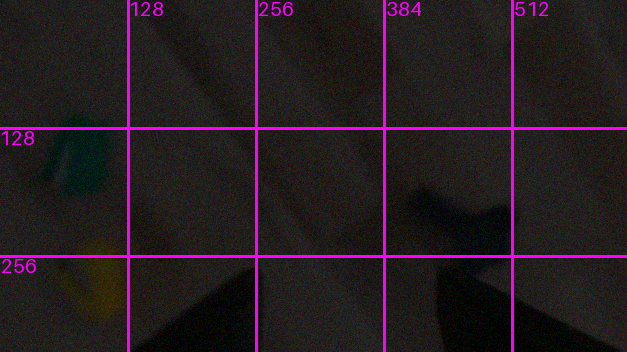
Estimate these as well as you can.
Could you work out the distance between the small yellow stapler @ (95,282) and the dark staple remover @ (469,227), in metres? I'd say 0.178 m.
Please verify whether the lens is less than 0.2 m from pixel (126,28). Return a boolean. false
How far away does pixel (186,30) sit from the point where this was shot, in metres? It's roughly 0.236 m from the lens.
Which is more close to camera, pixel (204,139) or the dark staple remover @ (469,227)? The dark staple remover @ (469,227), by the look of it.
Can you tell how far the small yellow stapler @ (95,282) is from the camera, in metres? 0.229 m from the camera.
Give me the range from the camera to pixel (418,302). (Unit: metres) About 0.247 m.
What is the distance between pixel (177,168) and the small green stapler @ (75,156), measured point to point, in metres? The distance is about 0.047 m.
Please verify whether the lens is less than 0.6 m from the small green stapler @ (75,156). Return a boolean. true
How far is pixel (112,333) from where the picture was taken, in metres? It's roughly 0.247 m from the lens.
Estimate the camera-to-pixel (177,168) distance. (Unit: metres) It's about 0.241 m away.
